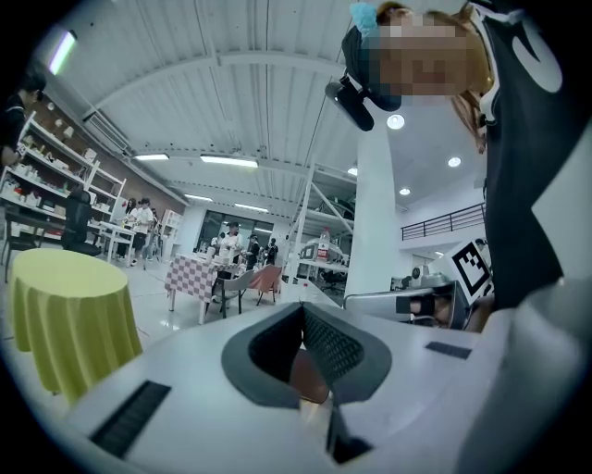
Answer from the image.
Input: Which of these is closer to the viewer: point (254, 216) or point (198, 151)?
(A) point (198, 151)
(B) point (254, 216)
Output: (A)
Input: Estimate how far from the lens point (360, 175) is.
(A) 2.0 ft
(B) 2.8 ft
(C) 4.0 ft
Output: (C)
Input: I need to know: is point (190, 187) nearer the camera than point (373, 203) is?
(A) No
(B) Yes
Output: (A)
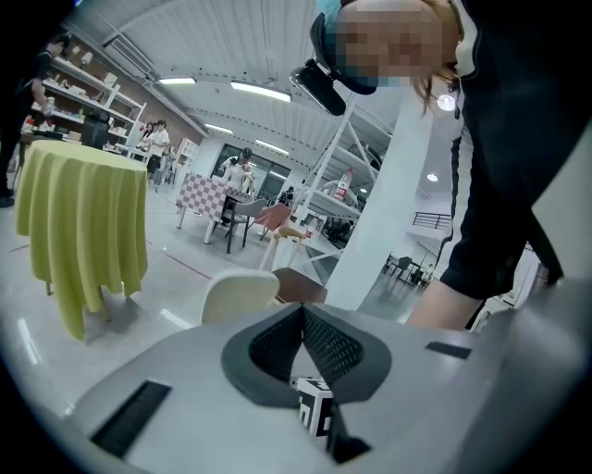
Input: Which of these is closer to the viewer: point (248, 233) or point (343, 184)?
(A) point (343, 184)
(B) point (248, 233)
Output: (A)
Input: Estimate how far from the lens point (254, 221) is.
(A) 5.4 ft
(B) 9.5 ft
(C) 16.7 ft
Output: (B)
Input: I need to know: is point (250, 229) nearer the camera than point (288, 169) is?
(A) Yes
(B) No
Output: (A)
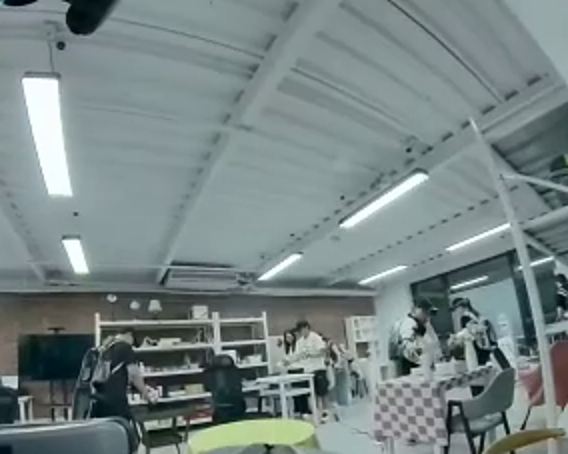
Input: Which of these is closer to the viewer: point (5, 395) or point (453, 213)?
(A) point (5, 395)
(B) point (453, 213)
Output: (A)
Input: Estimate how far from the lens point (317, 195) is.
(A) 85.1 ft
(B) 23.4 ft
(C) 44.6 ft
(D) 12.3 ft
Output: (D)
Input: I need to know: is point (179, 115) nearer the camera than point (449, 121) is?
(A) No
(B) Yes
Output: (B)
